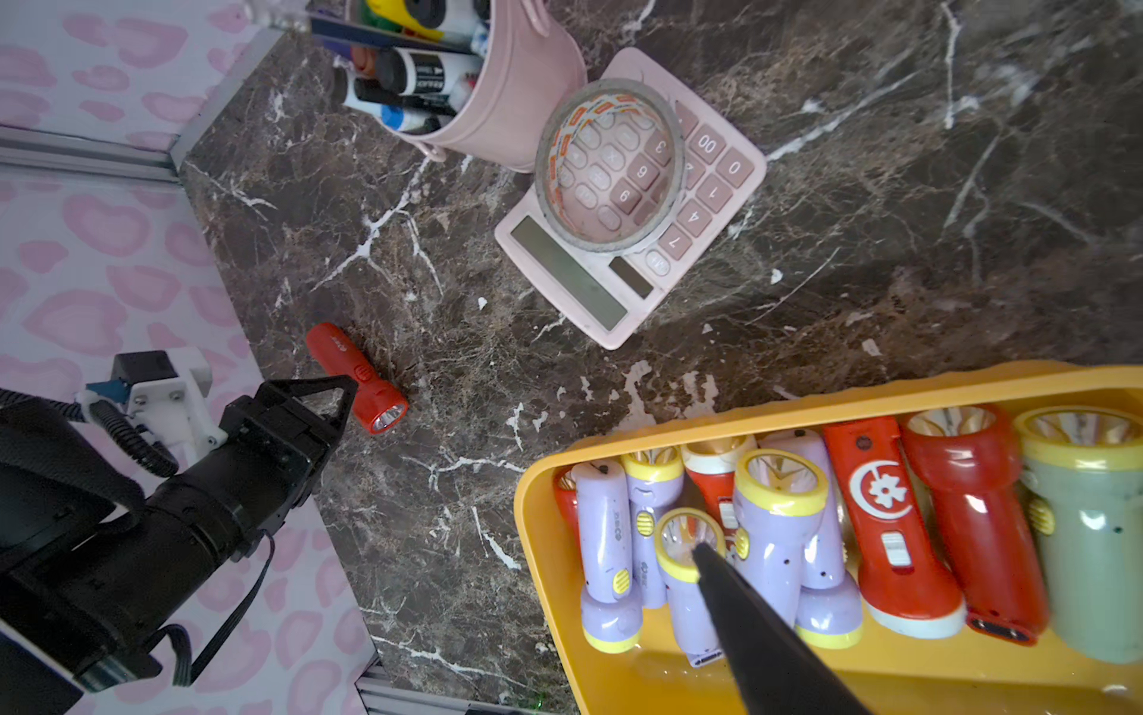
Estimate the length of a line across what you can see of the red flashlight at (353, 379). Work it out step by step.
True span: about 12.4 cm
Edge pixels: (309, 332), (395, 424)
Apparent span = sqrt((395 - 309)^2 + (424 - 332)^2) = 126 px
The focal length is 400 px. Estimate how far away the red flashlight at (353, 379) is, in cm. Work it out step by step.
Depth = focal length * true span / apparent span = 400 * 12.4 / 126 = 39.4 cm
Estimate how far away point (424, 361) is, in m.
0.368
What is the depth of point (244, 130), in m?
0.440
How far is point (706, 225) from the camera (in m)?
0.260
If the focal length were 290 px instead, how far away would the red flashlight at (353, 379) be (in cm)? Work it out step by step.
Depth = focal length * true span / apparent span = 290 * 12.4 / 126 = 28.5 cm
